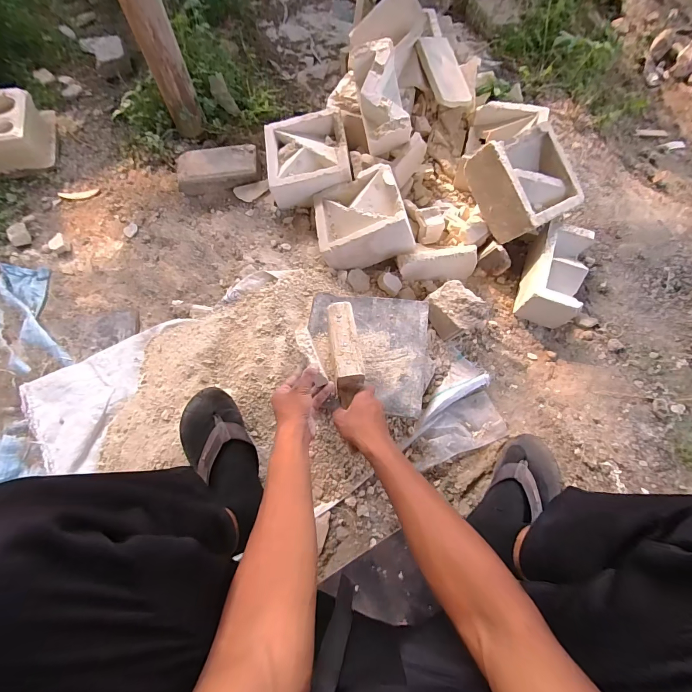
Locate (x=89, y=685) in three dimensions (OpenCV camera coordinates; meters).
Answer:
(-0.168, 0.223, 0.230)

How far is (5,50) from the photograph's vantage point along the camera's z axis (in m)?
1.160

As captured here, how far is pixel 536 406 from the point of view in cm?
72.1

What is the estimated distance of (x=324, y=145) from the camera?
896 millimetres

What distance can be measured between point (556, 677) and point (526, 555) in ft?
0.752

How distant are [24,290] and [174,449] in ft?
1.976

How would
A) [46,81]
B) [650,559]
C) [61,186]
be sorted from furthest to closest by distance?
1. [46,81]
2. [61,186]
3. [650,559]

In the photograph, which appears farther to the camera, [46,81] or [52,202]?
[46,81]

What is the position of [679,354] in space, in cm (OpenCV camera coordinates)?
(68.6, 1.8, 72.2)

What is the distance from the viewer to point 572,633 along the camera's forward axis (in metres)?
0.325

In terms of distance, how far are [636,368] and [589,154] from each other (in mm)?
613

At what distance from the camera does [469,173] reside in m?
0.785

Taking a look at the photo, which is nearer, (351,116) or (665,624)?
(665,624)

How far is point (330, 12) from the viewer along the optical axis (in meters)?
1.279

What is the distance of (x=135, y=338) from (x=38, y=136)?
0.782 meters

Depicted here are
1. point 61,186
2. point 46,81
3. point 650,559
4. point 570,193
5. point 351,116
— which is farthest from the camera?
point 46,81

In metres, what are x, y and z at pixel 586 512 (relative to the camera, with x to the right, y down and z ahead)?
(0.284, 0.196, 0.415)

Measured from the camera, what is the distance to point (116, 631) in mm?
246

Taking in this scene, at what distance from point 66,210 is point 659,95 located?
2.098 m

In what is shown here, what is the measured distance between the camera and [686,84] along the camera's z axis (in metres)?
1.350

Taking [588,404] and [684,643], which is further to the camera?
[588,404]

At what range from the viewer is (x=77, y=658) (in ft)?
0.754

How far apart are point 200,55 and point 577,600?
1.394 m
